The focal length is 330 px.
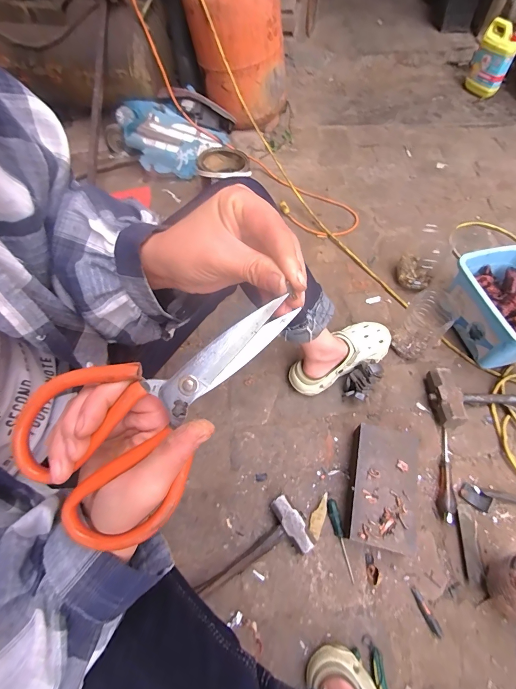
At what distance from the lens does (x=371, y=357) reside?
31.09 inches

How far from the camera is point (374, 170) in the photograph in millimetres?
1226

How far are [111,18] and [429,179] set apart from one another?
115.9 cm

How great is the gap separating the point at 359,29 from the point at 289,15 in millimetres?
453

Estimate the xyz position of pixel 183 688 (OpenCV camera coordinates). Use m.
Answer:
(-0.052, 0.239, 0.231)

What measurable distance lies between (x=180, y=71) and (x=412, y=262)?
4.058 feet

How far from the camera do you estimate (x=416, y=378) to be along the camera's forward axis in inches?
32.29

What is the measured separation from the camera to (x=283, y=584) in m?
0.612

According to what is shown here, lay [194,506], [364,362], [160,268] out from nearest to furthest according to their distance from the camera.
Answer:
1. [160,268]
2. [194,506]
3. [364,362]

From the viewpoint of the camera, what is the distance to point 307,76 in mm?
1492

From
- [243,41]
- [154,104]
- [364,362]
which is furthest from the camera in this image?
[154,104]

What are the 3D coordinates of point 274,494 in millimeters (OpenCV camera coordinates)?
(34, 314, 695)

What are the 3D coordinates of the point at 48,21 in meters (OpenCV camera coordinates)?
(-0.651, -1.002, 1.028)

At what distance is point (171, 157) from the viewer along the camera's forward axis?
1135 millimetres

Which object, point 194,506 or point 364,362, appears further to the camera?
point 364,362

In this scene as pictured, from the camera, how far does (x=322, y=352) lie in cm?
72.2

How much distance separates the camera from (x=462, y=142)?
50.59 inches

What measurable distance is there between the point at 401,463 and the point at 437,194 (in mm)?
962

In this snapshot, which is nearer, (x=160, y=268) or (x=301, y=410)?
(x=160, y=268)

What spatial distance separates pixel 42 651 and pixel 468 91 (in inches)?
79.83

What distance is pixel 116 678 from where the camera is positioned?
23.2 centimetres

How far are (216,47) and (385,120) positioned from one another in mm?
738

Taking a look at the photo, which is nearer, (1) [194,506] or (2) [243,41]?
(1) [194,506]
